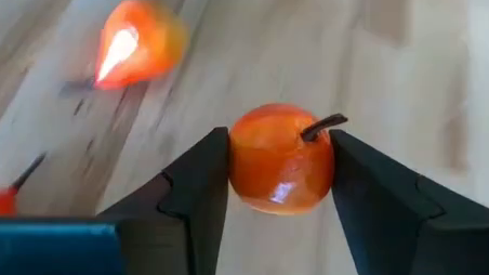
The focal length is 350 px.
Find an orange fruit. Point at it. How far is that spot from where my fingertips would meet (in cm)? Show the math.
Where the fingertips would meet: pixel (277, 149), depth ≈ 11.0 cm
Orange fruit: pixel (281, 151), depth ≈ 8.9 cm
Ahead = object depth − fingertip depth = 8.9 − 11.0 = -2.1 cm
Right of the fingertips ≈ -0.1 cm
Down from the fingertips ≈ -0.3 cm
Straight-line distance = √(ahead² + right² + down²) = √((-2.1)² + (-0.1)² + (-0.3)²) = 2.1 cm
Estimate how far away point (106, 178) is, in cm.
13.2
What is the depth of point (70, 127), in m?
0.13
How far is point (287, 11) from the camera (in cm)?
18.8
